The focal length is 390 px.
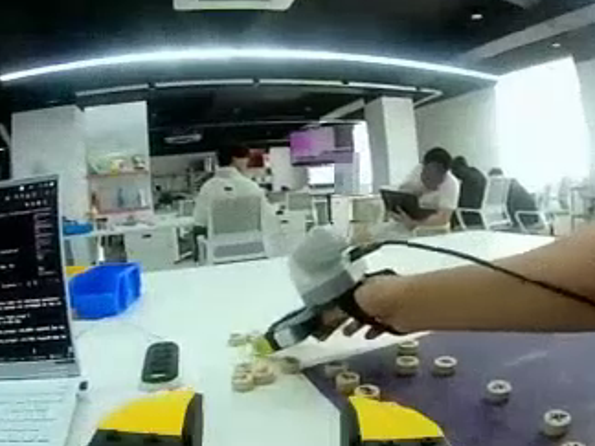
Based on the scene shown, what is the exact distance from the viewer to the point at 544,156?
15.332 ft

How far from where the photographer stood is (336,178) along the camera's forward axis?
3.66m

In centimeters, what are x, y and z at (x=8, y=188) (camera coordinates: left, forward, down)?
(35.2, 37.8, -4.4)

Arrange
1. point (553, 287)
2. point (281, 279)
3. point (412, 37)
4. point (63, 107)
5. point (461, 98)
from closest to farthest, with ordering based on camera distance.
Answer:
1. point (553, 287)
2. point (281, 279)
3. point (412, 37)
4. point (63, 107)
5. point (461, 98)

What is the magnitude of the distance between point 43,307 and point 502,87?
6421mm

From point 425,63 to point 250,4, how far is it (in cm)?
293.9

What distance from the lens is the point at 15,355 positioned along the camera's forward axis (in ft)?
1.15

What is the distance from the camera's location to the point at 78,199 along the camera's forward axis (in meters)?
4.53

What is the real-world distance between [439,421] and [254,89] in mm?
5786

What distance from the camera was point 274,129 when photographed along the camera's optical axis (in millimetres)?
6102

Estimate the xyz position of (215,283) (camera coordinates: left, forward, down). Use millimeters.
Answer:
(198, 924, 148)

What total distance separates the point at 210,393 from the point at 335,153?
330.5cm

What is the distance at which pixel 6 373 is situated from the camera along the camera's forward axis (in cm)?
34.2

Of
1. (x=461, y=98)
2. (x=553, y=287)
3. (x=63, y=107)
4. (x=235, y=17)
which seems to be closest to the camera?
(x=553, y=287)

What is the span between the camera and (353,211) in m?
5.46

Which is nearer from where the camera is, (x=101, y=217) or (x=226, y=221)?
(x=226, y=221)

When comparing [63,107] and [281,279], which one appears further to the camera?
[63,107]

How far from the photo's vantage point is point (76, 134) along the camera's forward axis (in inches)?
180.13

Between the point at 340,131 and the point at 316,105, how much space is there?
3054mm

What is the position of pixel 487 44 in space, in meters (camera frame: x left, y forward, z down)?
(-2.605, 4.378, -2.363)

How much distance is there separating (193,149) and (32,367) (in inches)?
220.79

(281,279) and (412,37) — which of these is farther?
(412,37)

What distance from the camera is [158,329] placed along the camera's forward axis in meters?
0.60
